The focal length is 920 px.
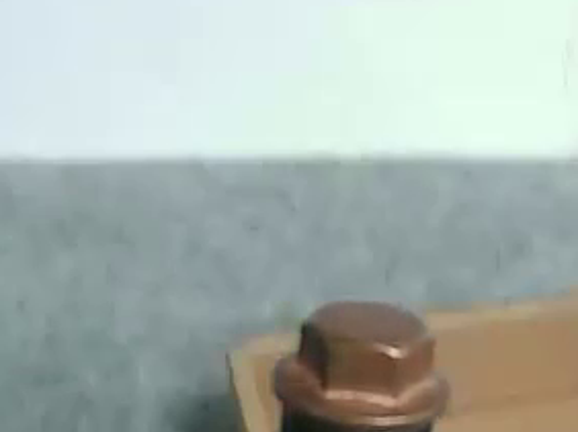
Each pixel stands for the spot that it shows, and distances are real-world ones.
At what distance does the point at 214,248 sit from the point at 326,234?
0.05 m

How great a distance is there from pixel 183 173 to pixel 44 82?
0.07m

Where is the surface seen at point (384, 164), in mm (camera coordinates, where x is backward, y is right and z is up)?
(-453, 46, 25)

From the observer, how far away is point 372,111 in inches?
17.73

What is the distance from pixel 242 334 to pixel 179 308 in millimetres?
29

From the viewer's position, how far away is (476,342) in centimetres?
28.5

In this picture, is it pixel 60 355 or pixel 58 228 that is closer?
pixel 60 355

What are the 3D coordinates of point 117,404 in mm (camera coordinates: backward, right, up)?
(-304, -55, -61)

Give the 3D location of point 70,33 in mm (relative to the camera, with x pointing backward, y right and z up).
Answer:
(-423, -93, 77)

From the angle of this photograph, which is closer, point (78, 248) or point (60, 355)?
point (60, 355)

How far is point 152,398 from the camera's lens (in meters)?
0.31

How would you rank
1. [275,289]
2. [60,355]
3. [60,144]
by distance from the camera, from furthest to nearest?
[60,144], [275,289], [60,355]

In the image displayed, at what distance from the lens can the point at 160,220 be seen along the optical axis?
0.40m

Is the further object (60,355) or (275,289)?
(275,289)

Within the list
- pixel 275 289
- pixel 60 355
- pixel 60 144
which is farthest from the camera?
pixel 60 144

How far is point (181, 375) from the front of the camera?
0.32 meters

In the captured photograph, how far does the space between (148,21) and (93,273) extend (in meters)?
0.12

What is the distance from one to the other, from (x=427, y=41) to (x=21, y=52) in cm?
17.9

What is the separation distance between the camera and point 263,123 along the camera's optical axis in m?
0.45

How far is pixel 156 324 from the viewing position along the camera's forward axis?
0.34 metres

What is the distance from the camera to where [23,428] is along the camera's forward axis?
0.29 meters

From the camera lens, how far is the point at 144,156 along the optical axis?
453 millimetres

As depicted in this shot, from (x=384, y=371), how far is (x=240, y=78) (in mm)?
344
